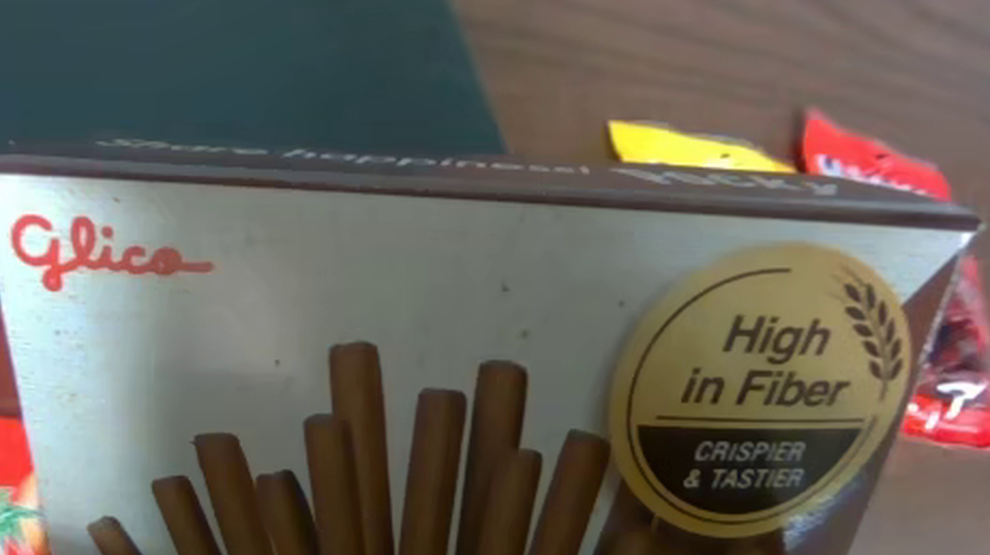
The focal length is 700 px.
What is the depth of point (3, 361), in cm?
13.7
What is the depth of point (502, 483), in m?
0.07
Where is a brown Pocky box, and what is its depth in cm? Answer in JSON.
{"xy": [463, 403], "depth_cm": 6.2}
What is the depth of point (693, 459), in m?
0.06
